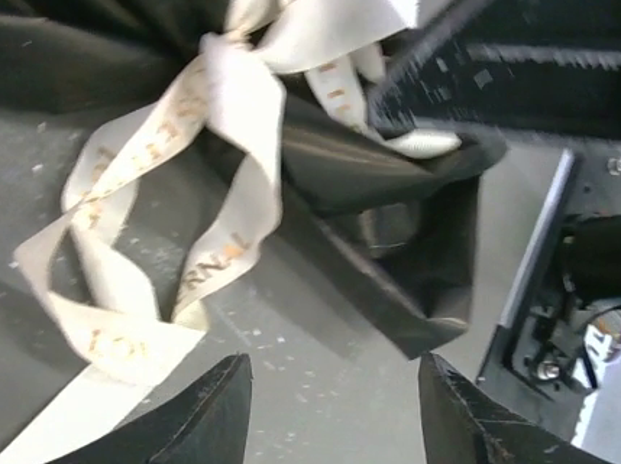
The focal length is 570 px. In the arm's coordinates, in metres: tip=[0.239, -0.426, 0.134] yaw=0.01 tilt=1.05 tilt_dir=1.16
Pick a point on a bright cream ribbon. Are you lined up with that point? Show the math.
Bright cream ribbon: at (329, 13)
Going straight down, the gripper lands at: (191, 350)
Gap right in the image ≈ 0.037 m
Gap up in the image ≈ 0.132 m
Image right, in the arm's axes = (cos(yaw), sin(yaw)) = (cos(0.01), sin(0.01)) = (1.000, 0.010)
Image up, in the arm's axes = (-sin(yaw), cos(yaw)) = (-0.010, 1.000)
Move = gap right × image right + gap up × image up = 0.037 × (1.000, 0.010) + 0.132 × (-0.010, 1.000) = (0.036, 0.132) m
New position = tip + move = (0.239, -0.426) + (0.036, 0.132) = (0.275, -0.294) m
Distance to move = √(0.036² + 0.132²) = 0.137 m
Lined up (within 0.02 m)? 0.137 ≥ 0.02, so no
